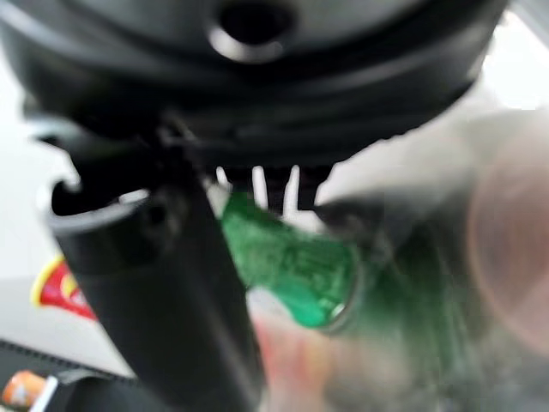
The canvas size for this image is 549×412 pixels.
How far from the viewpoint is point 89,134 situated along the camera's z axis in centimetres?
4.9

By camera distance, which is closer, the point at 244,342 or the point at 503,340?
the point at 244,342

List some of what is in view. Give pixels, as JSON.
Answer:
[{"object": "green can", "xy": [292, 262]}]

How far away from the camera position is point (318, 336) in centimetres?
16.3

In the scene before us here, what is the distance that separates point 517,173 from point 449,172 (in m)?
0.031

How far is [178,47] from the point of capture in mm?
41

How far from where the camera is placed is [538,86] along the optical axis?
143 millimetres

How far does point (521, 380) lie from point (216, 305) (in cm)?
14.8

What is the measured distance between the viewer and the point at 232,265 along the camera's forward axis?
6.9 cm

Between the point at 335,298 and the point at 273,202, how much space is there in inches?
2.29

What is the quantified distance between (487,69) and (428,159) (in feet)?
0.205

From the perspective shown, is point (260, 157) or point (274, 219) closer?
point (260, 157)

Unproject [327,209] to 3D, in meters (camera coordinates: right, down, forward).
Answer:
(0.039, -0.004, 0.188)

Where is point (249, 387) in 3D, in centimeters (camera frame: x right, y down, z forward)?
(-0.7, 4.9, 7.4)

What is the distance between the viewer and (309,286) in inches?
4.80

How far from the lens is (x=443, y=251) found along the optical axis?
0.476ft

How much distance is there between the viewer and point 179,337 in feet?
0.194

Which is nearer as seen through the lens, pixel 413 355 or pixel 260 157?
pixel 260 157
